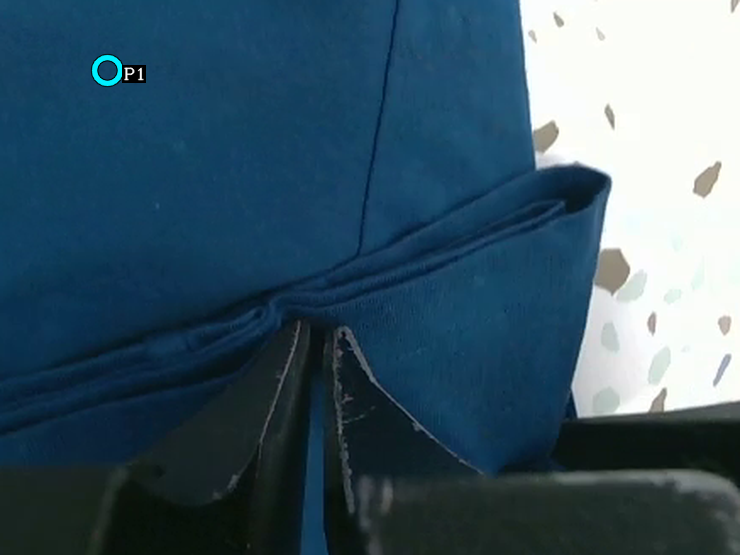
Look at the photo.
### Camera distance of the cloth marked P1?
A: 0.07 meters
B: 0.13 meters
B

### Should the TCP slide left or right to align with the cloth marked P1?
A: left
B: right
A

